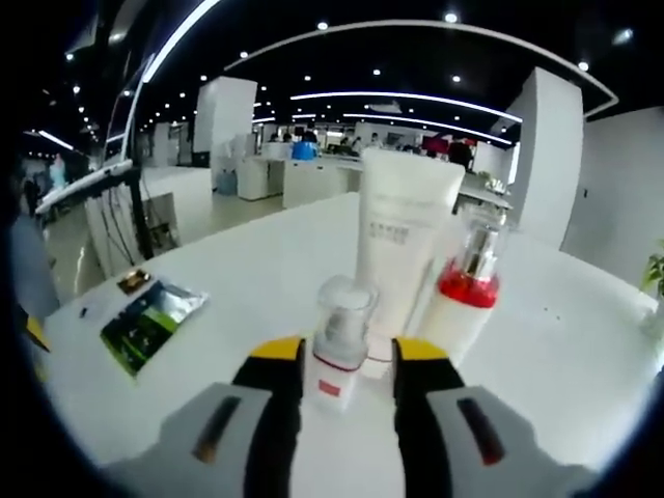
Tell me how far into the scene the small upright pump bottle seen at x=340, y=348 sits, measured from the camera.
roughly 10.0 cm

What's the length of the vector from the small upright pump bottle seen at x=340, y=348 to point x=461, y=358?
roughly 8.6 cm

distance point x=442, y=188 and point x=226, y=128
roughly 479.0 cm

